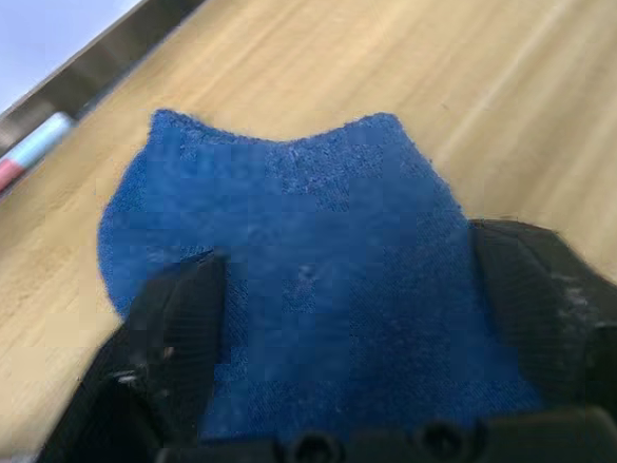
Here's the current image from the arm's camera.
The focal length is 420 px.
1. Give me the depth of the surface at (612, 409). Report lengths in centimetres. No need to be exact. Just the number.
6
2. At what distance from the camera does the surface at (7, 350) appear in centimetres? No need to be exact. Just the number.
12
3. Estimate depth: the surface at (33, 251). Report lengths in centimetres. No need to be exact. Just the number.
13
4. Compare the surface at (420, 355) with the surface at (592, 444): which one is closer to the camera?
surface at (592, 444)
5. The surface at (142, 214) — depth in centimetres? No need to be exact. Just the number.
11
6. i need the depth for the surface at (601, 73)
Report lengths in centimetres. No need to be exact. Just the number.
13
